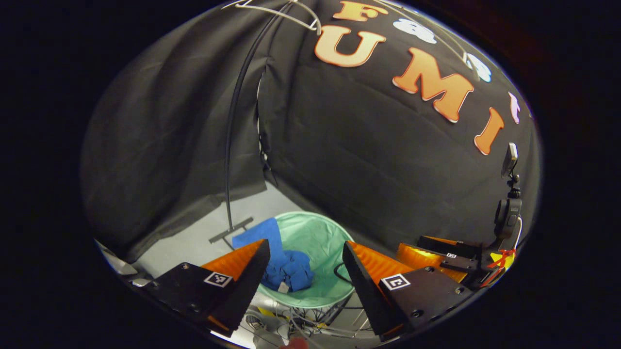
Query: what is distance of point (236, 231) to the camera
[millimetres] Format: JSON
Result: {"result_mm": 749}
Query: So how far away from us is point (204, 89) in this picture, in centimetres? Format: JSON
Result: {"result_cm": 44.5}
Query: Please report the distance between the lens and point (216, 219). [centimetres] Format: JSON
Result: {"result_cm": 75.4}
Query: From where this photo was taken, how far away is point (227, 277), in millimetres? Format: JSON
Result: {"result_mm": 68}
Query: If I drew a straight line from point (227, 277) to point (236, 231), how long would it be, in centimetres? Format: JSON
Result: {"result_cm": 81.5}
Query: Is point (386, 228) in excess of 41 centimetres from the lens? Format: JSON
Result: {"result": true}
